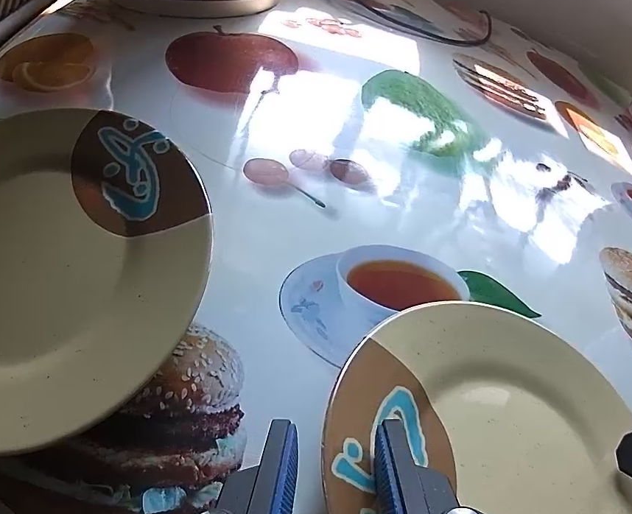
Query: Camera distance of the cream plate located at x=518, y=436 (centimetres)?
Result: Roughly 14.2 cm.
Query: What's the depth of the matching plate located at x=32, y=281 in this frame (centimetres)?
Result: Roughly 14.0 cm.
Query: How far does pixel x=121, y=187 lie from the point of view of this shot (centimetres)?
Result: Roughly 16.7 cm.
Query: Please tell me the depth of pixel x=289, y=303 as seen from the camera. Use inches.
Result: Roughly 6.7 in.
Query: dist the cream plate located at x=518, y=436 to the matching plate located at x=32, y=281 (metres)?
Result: Roughly 0.185 m.
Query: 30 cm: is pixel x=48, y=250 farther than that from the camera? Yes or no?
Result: No.
